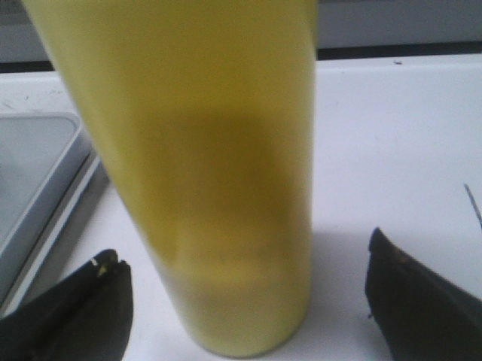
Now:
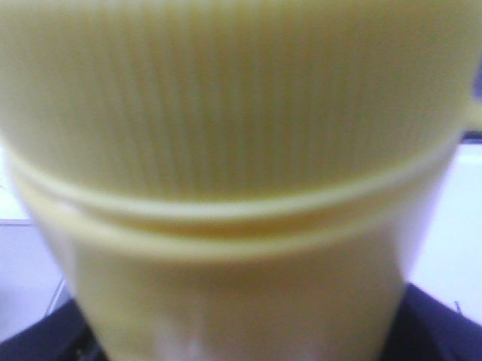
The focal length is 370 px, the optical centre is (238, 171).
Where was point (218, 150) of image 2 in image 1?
out of view
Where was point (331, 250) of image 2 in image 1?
out of view
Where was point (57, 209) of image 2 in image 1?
out of view
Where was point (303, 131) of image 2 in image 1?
out of view
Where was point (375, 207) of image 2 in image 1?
out of view
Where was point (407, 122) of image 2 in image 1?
out of view
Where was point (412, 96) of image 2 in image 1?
out of view
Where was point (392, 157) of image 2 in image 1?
out of view
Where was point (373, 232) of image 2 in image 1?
out of view
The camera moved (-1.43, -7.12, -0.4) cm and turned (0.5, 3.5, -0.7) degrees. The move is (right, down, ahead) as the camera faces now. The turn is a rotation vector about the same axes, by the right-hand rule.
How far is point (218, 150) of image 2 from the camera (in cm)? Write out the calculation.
Same point in image 1: out of view, so can't triangulate
Estimated depth ≈ 6.0 cm
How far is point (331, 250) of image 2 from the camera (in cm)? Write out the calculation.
Same point in image 1: out of view, so can't triangulate
Estimated depth ≈ 6.3 cm
